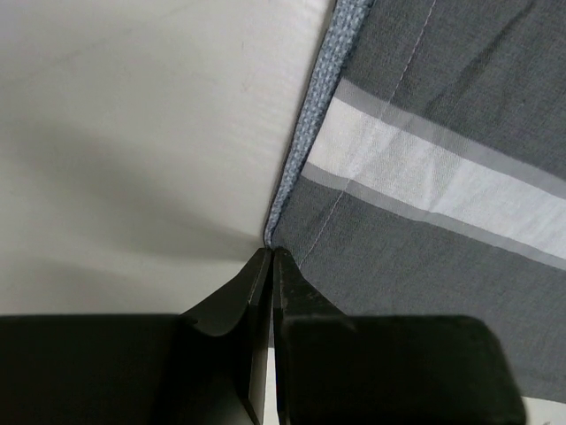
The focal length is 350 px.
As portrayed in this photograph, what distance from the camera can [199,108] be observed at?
0.119 m

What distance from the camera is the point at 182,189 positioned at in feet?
0.431

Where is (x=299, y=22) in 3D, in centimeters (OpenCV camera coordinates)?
(0.5, -6.4, 11.2)

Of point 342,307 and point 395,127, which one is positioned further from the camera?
point 342,307

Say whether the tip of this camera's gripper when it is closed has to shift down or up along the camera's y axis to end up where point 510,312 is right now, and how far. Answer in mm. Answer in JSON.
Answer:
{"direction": "down", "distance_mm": 36}

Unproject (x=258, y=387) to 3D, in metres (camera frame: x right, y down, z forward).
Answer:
(-0.007, 0.047, 0.096)

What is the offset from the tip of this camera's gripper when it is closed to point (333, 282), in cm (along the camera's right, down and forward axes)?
(2.8, 1.4, 1.2)

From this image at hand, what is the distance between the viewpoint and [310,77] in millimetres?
120

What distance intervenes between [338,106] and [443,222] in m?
0.073

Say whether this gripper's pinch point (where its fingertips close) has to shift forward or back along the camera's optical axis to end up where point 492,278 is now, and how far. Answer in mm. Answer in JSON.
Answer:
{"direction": "forward", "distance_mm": 26}

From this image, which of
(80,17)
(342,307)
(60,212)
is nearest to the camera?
(80,17)

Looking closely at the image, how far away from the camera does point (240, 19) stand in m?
0.110

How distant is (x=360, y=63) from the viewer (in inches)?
4.75

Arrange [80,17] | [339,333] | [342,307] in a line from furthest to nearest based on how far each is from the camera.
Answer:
[342,307] > [80,17] > [339,333]

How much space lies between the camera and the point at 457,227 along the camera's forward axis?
0.157 meters

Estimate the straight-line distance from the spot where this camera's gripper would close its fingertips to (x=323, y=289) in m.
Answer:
0.032

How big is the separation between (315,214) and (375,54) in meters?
0.064

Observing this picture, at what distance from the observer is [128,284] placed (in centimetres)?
14.6

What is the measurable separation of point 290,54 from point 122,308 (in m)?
0.125

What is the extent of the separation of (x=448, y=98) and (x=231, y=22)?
8.3 cm

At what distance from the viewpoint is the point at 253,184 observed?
0.134 meters

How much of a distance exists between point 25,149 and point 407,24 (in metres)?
0.137

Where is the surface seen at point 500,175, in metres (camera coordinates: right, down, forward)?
(0.093, -0.018, 0.148)

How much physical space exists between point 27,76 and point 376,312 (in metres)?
0.170

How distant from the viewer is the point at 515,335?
0.198m

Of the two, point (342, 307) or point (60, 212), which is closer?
point (60, 212)

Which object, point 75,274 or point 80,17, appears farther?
point 75,274
